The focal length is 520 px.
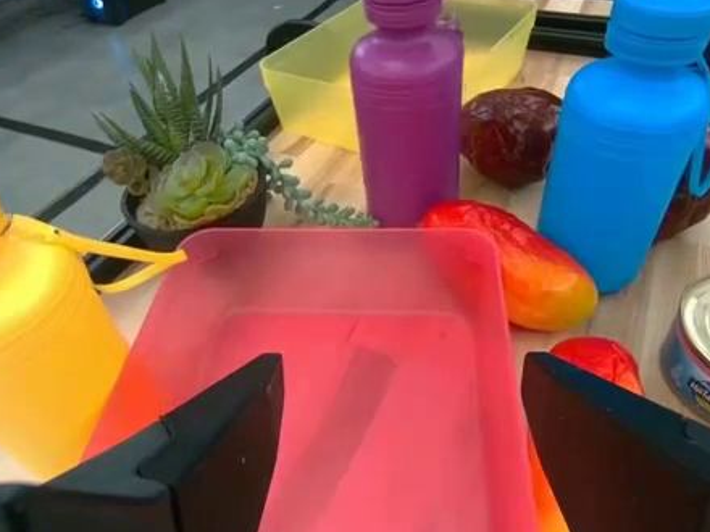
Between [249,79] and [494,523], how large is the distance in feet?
8.600

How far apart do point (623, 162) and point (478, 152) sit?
15.3cm

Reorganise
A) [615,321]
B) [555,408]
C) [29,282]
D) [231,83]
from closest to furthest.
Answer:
1. [555,408]
2. [29,282]
3. [615,321]
4. [231,83]

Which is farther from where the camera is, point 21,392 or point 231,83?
point 231,83

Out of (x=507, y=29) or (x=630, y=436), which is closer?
(x=630, y=436)

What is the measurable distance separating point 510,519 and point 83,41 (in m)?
3.625

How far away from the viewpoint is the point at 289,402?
1.006 feet

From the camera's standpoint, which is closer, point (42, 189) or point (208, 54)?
point (42, 189)

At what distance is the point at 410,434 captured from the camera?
11.26 inches

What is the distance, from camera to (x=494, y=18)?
58.4 centimetres

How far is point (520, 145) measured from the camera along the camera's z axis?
0.394 m

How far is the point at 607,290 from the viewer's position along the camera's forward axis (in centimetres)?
34.5

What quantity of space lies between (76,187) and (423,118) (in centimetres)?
201.8

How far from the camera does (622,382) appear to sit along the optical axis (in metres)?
0.242

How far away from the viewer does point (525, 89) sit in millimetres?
416

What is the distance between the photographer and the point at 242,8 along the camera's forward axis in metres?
3.292

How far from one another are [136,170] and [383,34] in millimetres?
184

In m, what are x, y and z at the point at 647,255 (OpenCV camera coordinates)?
(0.209, -0.007, 0.366)

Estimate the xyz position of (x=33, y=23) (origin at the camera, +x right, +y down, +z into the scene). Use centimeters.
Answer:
(-204.2, -154.2, 335.0)

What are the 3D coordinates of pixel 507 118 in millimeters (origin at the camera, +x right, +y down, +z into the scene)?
(117, -113, 398)

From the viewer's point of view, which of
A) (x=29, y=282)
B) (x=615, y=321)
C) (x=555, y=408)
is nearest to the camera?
(x=555, y=408)

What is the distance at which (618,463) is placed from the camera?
0.073 metres

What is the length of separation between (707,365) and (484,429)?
11.7 centimetres
